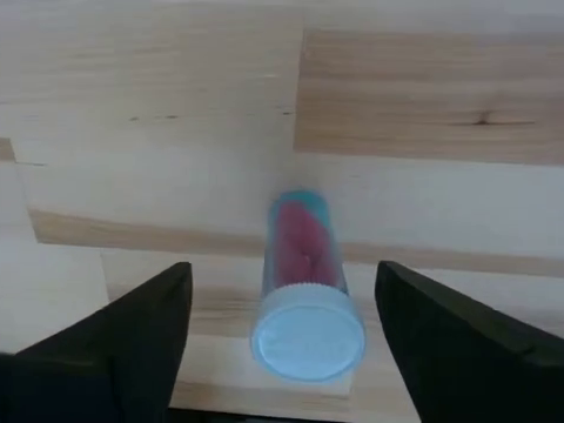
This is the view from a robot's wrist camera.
(1) What's the camera depth reading for the red-filled bottle at 304,293? (in metres) A rough figure will do.
Solution: 0.08
(2) Camera-to-spot at 322,58 range? (in metres) A rough figure will do.
Solution: 0.11
(3) How much farther away does the spot at 349,281 sit than the spot at 487,111? (in metres) A rough figure will do.
Solution: 0.03
(4) how about the spot at 195,324, is it farther than 0.3m from the camera
True or false?
Solution: false
(5) distance from camera to the spot at 256,275? (in metres) A rough figure will do.
Solution: 0.15
(6) Estimate depth: the spot at 366,277. (in metres) A rough figure will do.
Solution: 0.15
